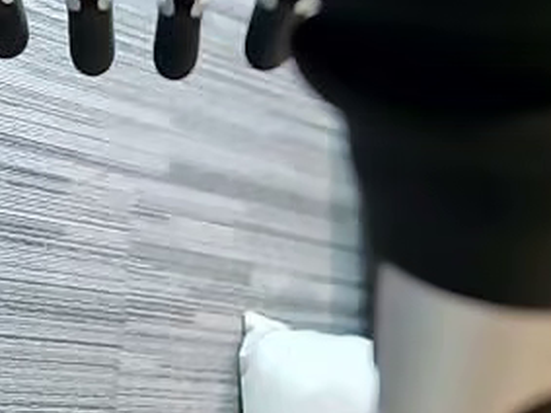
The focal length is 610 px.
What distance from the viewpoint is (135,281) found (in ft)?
2.358

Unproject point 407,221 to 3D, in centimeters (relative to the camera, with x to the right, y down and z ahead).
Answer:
(1.2, 0.1, 6.1)

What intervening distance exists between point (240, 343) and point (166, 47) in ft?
2.204

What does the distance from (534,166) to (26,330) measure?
0.656 meters

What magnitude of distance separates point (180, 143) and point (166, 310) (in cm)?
21.2

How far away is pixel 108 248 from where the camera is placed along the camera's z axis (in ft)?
2.292

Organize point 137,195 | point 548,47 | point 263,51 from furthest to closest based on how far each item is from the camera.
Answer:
1. point 137,195
2. point 263,51
3. point 548,47

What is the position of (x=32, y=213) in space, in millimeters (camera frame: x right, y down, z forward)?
(-268, 9, 643)

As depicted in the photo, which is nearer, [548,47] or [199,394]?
[548,47]

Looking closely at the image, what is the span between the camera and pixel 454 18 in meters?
0.051

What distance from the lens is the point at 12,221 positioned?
62.7cm

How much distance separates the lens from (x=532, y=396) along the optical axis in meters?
0.066

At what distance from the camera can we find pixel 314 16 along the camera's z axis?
0.206 feet

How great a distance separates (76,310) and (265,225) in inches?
11.67

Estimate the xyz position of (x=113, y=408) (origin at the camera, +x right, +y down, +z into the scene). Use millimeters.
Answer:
(-184, 228, 688)

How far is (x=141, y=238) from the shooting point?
72.8cm

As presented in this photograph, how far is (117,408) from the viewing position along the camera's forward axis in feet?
2.264

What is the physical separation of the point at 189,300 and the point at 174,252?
6.4cm

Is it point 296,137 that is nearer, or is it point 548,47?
point 548,47

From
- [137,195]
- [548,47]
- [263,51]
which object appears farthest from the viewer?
[137,195]

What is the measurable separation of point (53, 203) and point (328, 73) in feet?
2.129

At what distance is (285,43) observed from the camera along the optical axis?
0.147 meters
